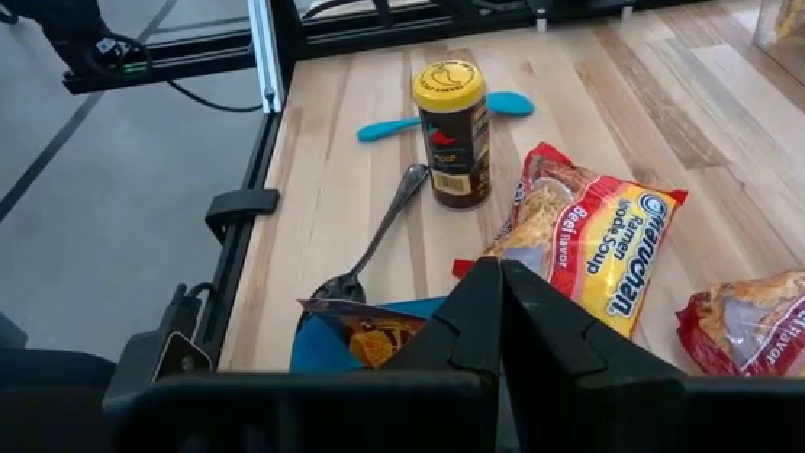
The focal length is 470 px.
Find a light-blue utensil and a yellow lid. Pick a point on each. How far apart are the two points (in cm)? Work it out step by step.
Light-blue utensil: at (509, 103), depth ~ 46.3 cm
Yellow lid: at (448, 86), depth ~ 31.5 cm
Gap in the image plane ~ 6.0 cm
Depth gap = 46.3 - 31.5 = 14.8 cm
Total distance = sqrt(gap in the image plane**2 + depth gap**2) = sqrt(6.0**2 + 14.8**2) = 16.0 cm
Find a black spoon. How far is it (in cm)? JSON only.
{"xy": [343, 288], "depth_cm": 31.6}
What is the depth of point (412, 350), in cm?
6.4
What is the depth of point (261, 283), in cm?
35.1
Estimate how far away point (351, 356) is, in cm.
23.9
